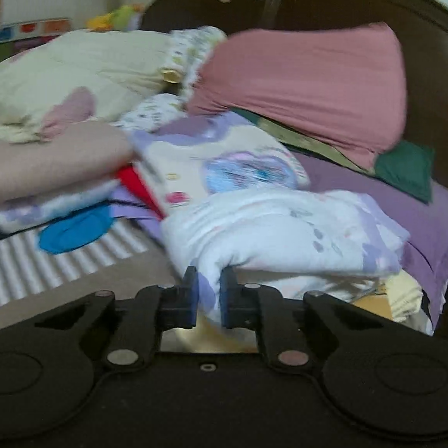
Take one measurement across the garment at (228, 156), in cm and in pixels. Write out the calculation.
Real span ≈ 20.1 cm
Endpoints: (139, 174), (282, 146)
Apparent span = √((282 - 139)² + (174 - 146)²) = 146 px
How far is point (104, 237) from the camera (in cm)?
38.2
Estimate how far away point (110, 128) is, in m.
0.424
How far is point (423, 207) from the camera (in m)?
0.375
